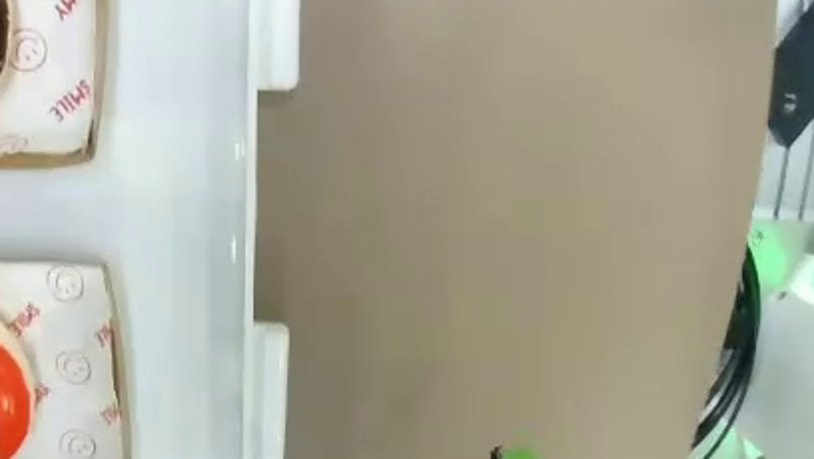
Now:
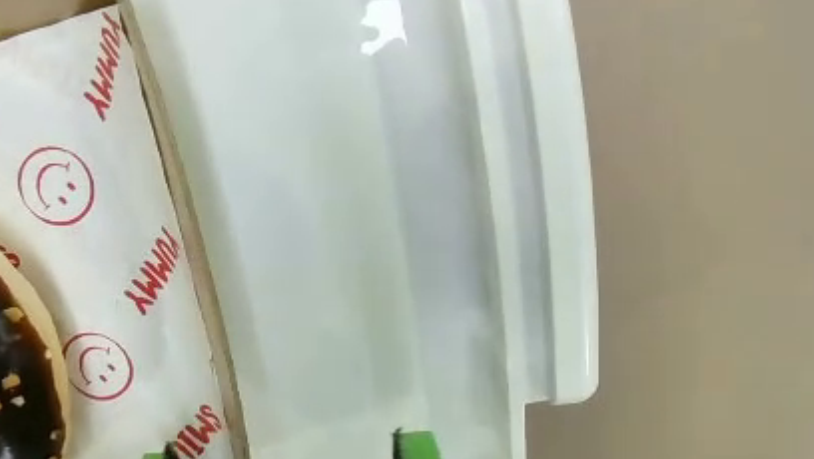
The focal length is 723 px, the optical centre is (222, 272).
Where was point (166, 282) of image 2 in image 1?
[79, 0]
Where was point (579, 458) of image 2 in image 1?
[300, 168]
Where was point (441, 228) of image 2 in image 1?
out of view
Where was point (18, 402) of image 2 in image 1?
out of view
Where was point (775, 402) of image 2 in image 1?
[440, 167]
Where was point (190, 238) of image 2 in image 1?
out of view
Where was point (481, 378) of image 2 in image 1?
[237, 82]
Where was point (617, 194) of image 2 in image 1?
[330, 3]
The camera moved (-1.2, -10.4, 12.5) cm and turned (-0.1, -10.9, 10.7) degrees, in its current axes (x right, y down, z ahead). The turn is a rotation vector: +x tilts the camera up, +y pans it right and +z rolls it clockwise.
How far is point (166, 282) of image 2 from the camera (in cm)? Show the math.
Same point in image 1: (79, 0)
Lens distortion: too large to triangulate
Estimated depth ≈ 15.7 cm
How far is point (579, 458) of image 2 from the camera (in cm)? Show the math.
Same point in image 1: (300, 168)
Lens distortion: too large to triangulate
Estimated depth ≈ 16.9 cm
